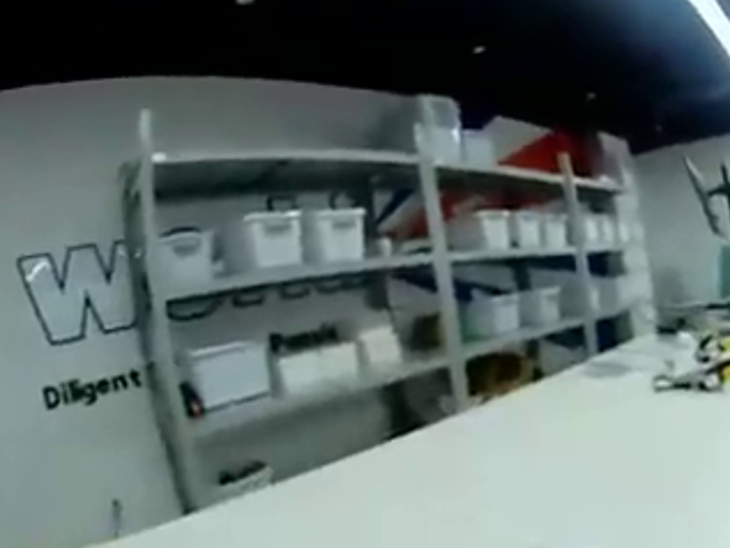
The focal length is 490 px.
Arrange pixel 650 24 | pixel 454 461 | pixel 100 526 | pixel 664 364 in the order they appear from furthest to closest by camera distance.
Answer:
pixel 650 24 → pixel 100 526 → pixel 664 364 → pixel 454 461

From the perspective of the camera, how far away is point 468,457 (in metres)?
0.850

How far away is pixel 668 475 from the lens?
1.864 feet

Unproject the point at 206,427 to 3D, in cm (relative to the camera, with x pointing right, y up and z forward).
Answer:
(-66.7, -59.6, 186.6)

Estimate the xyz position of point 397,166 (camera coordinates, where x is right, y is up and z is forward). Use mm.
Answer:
(167, 600, 2692)

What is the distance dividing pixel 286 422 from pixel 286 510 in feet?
6.377

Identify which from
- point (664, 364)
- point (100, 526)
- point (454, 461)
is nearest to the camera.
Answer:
point (454, 461)

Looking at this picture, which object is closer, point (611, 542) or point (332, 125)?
point (611, 542)

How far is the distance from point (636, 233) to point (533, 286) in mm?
1719

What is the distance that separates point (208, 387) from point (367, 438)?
48.15 inches

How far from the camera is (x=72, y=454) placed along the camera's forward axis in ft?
6.460

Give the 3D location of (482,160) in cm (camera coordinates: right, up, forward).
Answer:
(74.4, 76.6, 310.1)

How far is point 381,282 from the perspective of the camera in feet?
10.382

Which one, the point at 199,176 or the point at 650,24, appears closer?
the point at 199,176

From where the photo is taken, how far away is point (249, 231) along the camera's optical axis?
2.027 meters

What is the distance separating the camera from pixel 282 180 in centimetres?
266.1

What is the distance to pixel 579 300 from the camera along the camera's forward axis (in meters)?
3.574

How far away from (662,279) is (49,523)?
6.200m

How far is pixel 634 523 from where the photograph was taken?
471mm

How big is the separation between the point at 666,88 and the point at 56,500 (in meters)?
5.636

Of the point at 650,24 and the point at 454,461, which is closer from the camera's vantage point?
the point at 454,461

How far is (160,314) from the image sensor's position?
178.7 centimetres

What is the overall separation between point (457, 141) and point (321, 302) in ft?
4.264
